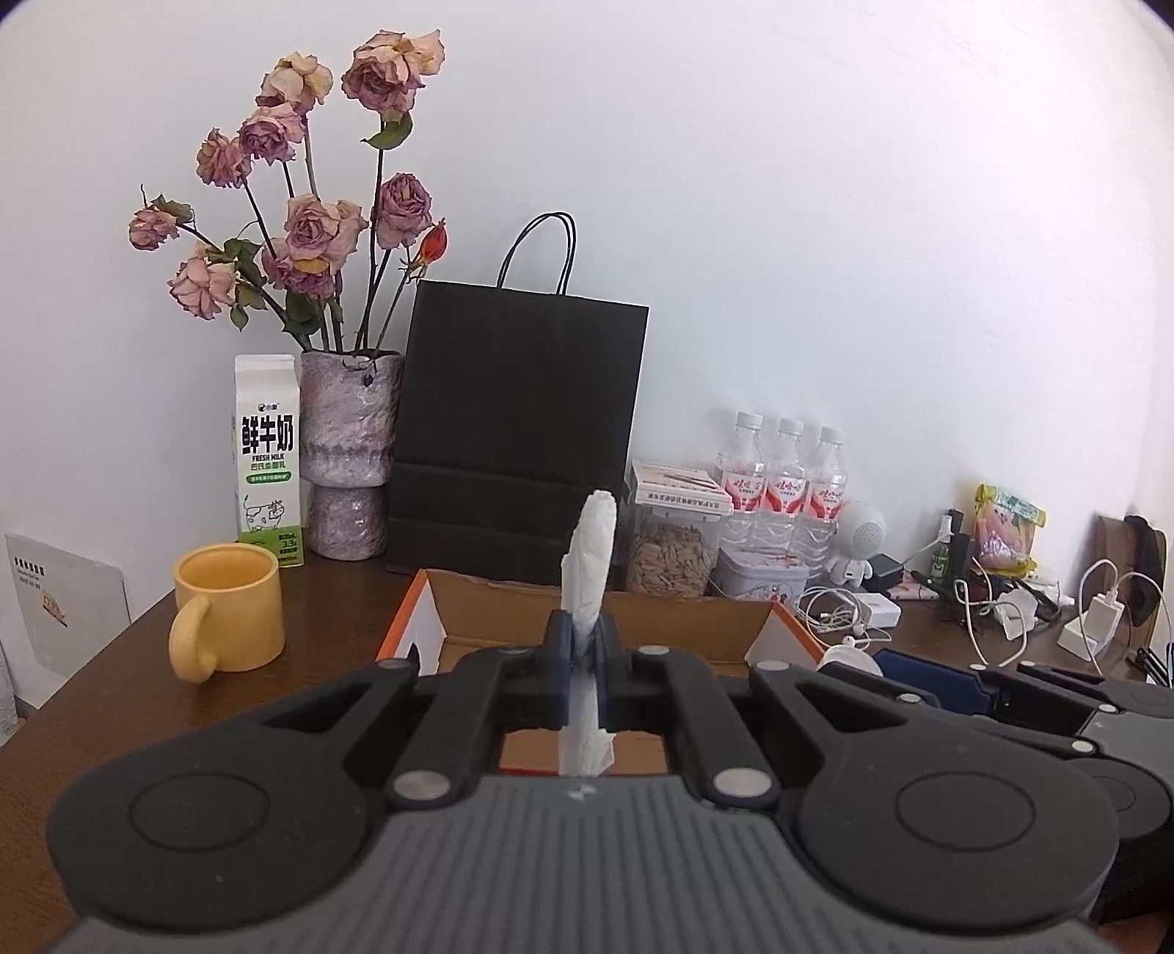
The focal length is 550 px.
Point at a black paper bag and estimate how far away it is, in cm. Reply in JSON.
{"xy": [519, 385], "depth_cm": 57.1}
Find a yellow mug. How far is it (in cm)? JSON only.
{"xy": [226, 627], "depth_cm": 34.9}
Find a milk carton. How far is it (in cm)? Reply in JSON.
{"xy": [266, 398], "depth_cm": 49.7}
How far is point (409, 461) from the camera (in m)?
0.582
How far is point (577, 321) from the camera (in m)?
0.558
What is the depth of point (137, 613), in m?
0.717
